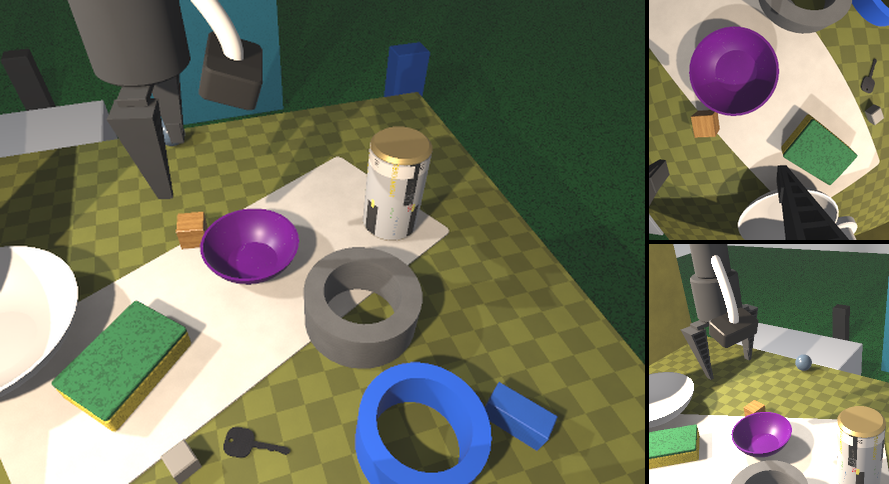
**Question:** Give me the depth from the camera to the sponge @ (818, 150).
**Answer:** about 23.6cm

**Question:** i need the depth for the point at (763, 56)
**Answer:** about 20.7cm

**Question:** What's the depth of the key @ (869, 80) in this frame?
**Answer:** about 23.8cm

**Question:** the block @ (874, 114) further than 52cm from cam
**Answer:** no

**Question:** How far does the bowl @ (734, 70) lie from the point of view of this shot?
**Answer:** about 22.1cm

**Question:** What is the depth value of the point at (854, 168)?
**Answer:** about 28.7cm

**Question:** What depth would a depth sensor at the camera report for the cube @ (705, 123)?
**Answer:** about 21.4cm

